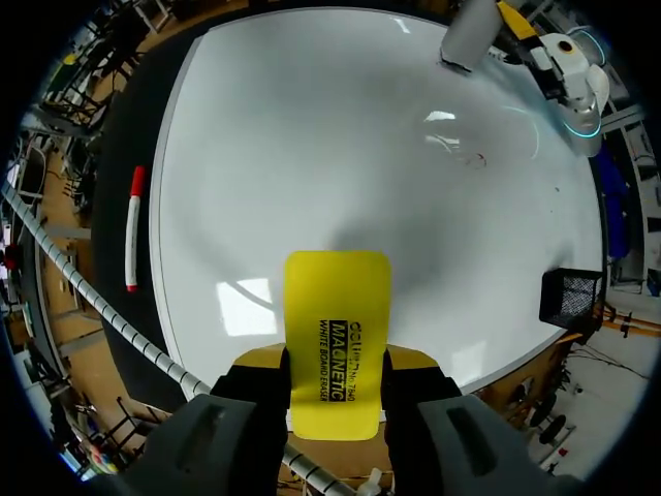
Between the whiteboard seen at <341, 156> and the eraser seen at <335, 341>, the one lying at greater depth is the whiteboard.
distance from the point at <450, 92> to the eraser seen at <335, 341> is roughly 11.7 inches
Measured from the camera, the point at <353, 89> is 7.1 inches away.
